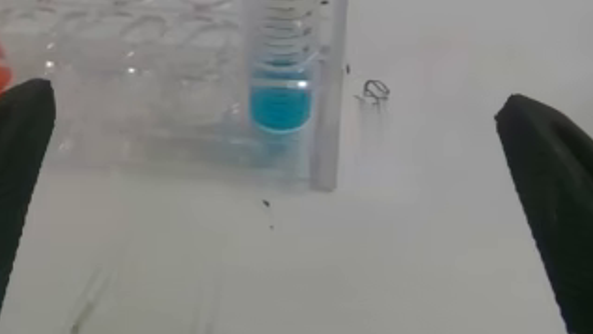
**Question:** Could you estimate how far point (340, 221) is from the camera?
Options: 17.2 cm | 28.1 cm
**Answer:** 28.1 cm

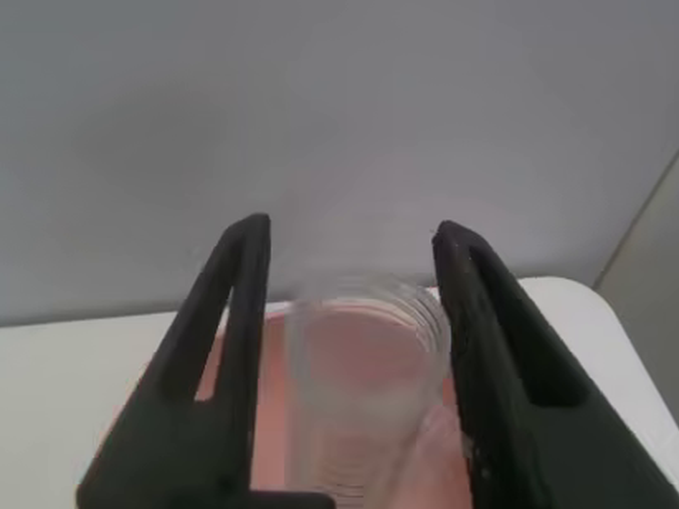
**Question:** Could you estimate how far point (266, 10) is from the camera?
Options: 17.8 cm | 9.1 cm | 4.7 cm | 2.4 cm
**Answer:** 17.8 cm

